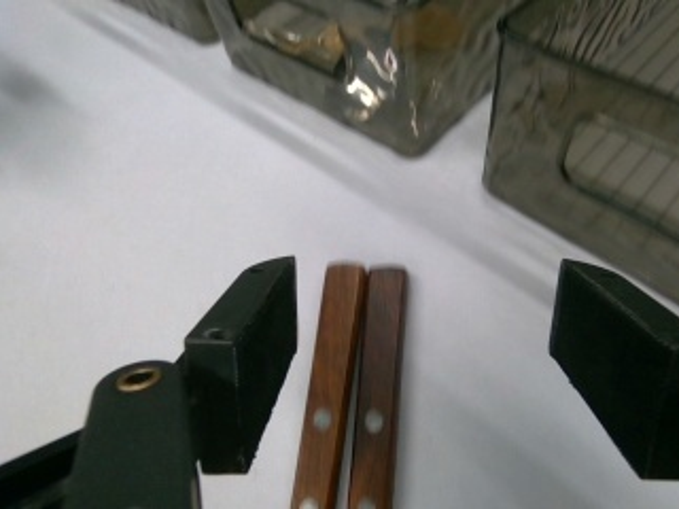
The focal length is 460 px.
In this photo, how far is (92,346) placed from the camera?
0.20 m

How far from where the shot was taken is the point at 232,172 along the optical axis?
0.24 metres

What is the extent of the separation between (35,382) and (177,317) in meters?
0.06

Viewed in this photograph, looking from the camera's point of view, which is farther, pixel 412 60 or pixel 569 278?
pixel 412 60

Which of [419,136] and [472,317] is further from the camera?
[419,136]

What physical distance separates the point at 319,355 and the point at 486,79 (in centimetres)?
16.1

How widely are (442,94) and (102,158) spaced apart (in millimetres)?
188

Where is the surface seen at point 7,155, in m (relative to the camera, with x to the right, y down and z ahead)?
(-0.191, -0.057, 0.282)

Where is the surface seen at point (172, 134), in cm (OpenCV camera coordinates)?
(-9.2, -6.7, 26.5)

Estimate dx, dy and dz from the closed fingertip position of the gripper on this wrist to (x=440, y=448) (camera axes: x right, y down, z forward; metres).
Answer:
(0.015, 0.058, 0.040)

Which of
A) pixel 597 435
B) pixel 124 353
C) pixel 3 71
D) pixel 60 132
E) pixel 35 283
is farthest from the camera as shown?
pixel 3 71

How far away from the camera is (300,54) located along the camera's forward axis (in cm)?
22.6

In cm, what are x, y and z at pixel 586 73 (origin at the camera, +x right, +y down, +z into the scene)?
(7.2, -5.3, 12.8)

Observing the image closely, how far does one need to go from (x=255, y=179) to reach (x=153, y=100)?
0.335 ft

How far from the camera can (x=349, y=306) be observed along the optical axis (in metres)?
0.17

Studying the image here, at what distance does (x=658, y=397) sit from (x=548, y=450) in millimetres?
90

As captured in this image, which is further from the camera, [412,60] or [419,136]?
[419,136]

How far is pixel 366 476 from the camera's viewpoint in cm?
14.2

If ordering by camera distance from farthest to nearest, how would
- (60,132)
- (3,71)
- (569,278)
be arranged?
(3,71) → (60,132) → (569,278)

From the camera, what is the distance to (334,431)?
15.1 centimetres

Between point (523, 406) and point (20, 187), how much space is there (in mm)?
275

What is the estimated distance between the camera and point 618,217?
0.15 meters

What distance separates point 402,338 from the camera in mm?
168

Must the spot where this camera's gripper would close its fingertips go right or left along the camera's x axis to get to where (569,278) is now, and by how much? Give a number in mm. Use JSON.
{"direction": "right", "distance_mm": 28}

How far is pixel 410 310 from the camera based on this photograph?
7.08 inches

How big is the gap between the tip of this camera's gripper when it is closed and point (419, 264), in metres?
0.08

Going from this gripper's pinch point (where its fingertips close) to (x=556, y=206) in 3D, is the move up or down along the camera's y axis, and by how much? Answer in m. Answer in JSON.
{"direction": "up", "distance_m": 0.025}
